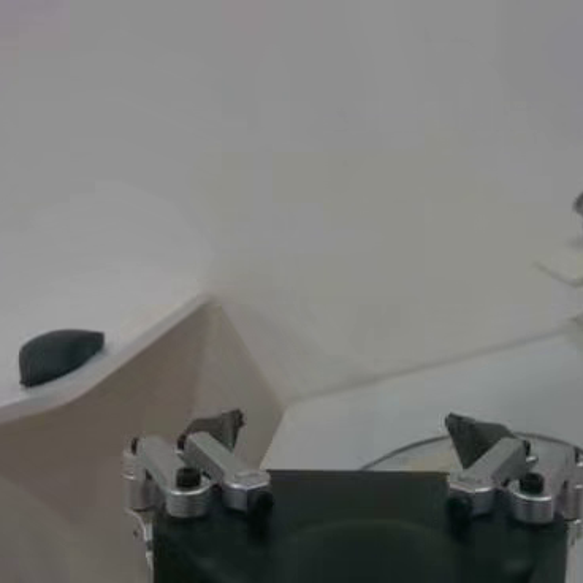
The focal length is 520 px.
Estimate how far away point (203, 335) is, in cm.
80.4
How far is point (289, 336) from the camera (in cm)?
78.2
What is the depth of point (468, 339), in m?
0.737
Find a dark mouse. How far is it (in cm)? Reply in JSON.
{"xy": [57, 350], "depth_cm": 53.1}
